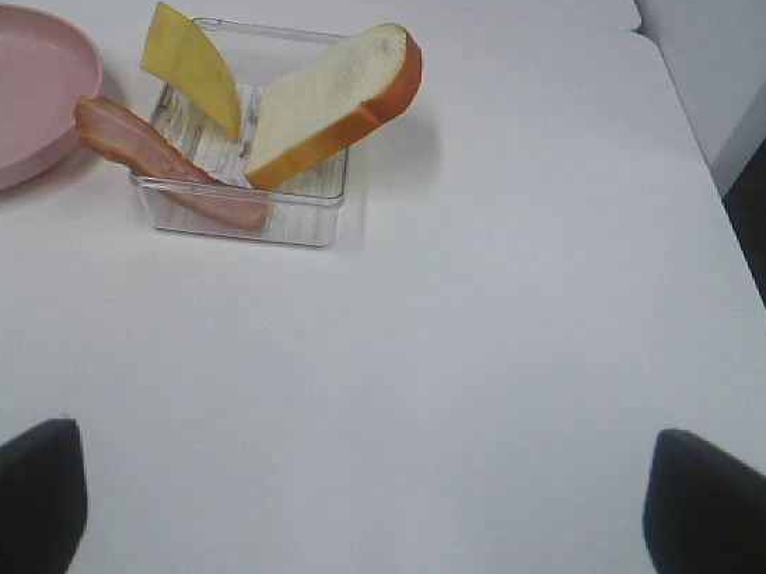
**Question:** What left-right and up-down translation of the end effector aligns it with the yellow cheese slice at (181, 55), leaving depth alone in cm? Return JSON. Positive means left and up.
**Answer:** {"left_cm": 12.4, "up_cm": 5.2}

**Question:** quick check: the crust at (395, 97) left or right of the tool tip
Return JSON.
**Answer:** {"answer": "right"}

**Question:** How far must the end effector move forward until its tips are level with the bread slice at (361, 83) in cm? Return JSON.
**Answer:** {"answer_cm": 36.1}

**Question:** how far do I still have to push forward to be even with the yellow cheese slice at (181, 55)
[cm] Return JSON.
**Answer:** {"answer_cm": 41.9}

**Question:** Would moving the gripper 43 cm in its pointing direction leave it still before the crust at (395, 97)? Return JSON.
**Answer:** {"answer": false}

